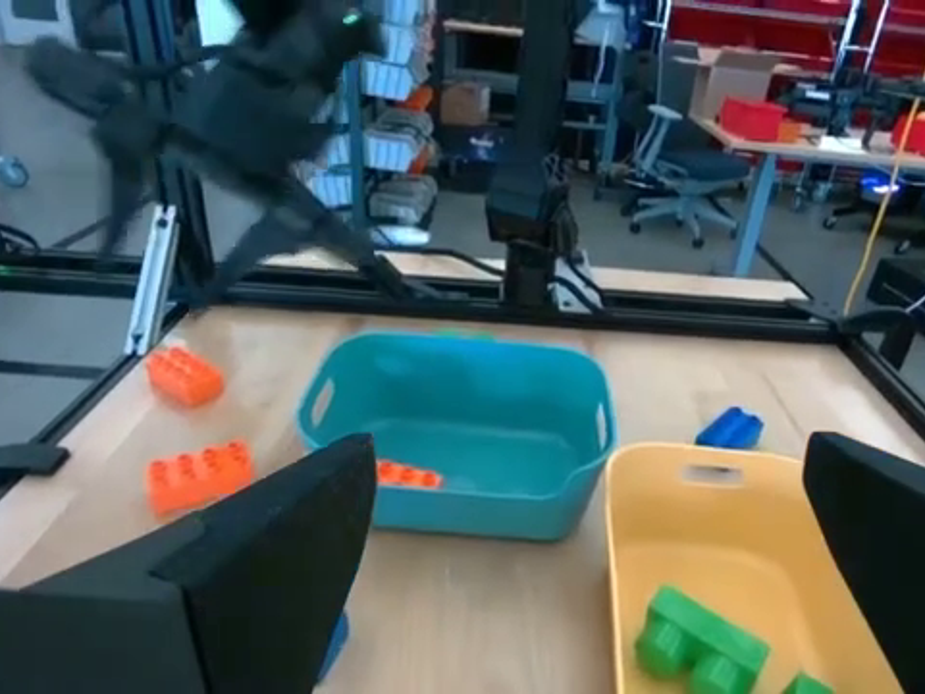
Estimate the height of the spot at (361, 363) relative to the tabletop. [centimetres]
5.8 cm
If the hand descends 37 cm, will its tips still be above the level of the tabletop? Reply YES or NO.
NO
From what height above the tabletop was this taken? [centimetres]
31.6 cm
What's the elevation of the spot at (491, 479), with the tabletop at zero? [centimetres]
0.0 cm
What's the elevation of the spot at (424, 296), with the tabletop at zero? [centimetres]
1.8 cm
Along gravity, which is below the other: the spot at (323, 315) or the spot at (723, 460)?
the spot at (323, 315)
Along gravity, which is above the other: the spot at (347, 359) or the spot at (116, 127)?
the spot at (116, 127)
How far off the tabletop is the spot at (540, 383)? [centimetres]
4.7 cm
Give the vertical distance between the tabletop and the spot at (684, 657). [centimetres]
2.0 cm
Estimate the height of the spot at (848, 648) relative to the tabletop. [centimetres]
3.1 cm
